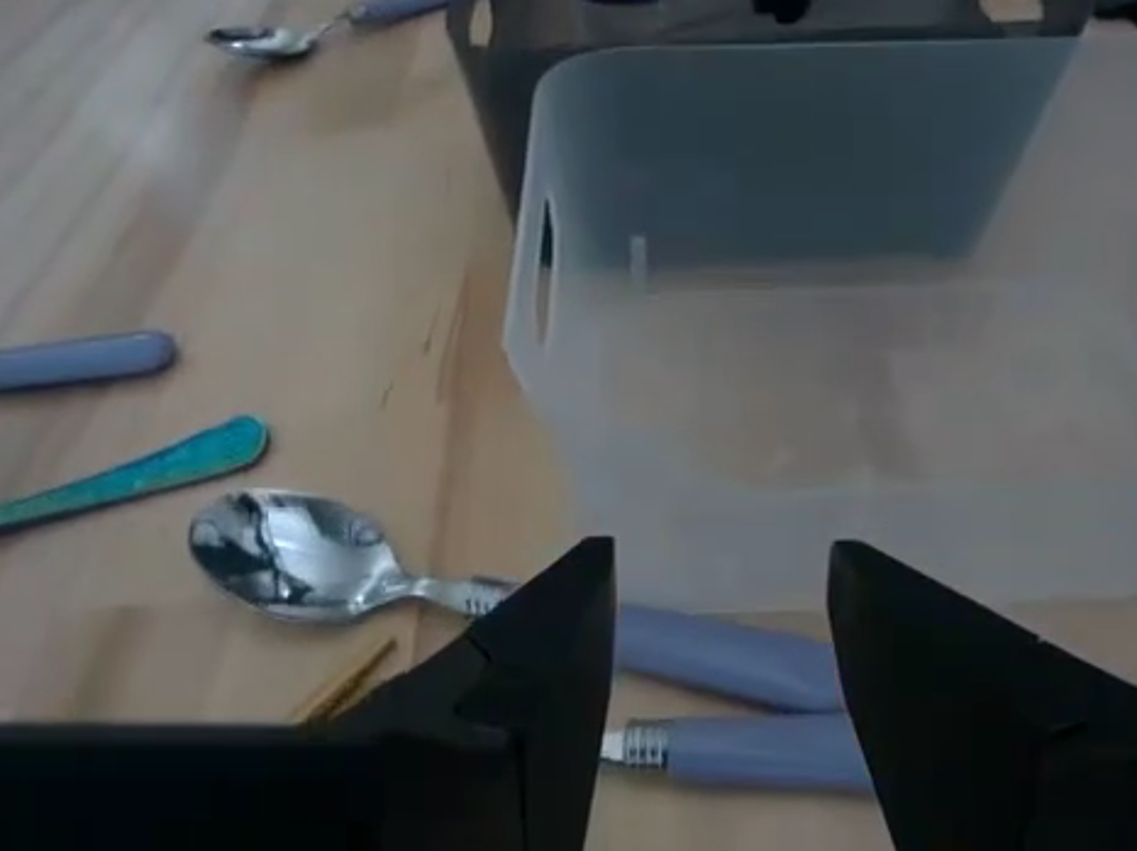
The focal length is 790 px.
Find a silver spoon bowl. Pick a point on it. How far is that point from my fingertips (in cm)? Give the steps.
Where the fingertips would meet: at (737, 584), depth ~ 11.0 cm
Silver spoon bowl: at (281, 549), depth ~ 19.9 cm
Ahead = object depth - fingertip depth = 19.9 - 11.0 = 8.9 cm
Right of the fingertips ~ -10.7 cm
Down from the fingertips ~ 0.7 cm
Straight-line distance = sqrt(ahead**2 + right**2 + down**2) = sqrt(8.9**2 + (-10.7)**2 + 0.7**2) = 13.9 cm
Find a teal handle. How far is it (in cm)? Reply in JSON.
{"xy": [101, 491], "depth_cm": 22.6}
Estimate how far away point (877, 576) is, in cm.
9.2
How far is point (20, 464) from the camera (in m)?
0.236
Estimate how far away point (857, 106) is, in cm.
23.8
